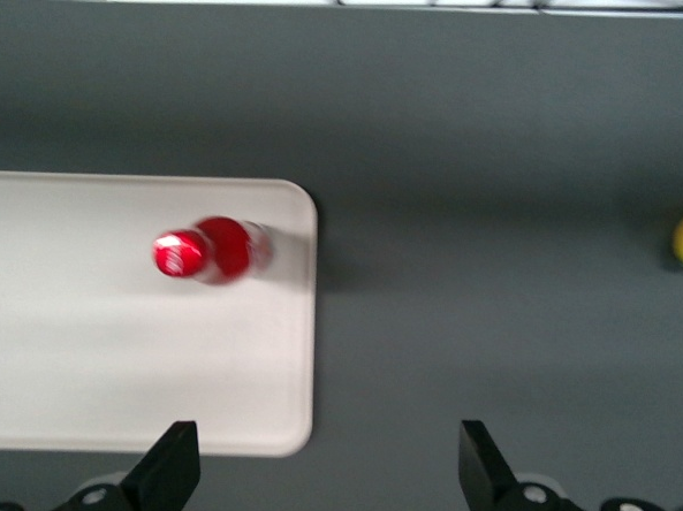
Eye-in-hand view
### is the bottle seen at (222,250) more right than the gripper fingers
No.

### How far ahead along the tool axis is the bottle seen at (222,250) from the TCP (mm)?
134

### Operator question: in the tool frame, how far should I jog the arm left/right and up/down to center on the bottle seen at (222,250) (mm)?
left: 73, up: 53

